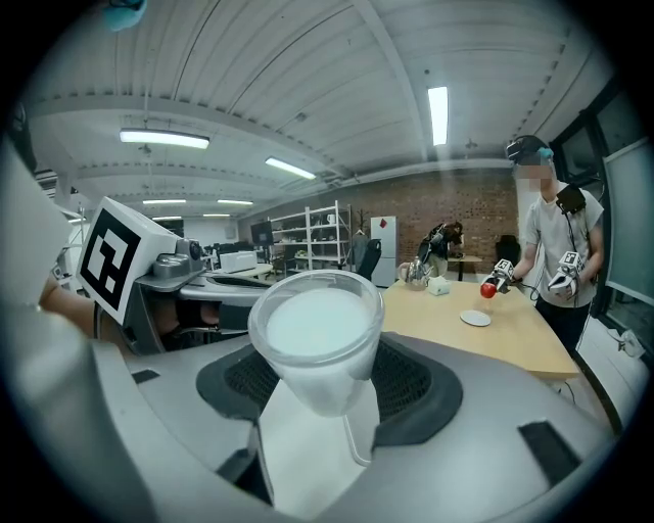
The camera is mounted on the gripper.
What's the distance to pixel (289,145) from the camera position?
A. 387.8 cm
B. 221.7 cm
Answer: B
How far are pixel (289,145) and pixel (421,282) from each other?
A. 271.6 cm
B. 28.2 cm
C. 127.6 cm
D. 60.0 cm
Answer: A
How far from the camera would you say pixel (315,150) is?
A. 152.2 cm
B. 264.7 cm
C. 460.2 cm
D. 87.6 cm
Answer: B
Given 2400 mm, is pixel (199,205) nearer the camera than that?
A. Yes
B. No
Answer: B
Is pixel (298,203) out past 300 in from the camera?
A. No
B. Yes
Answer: A
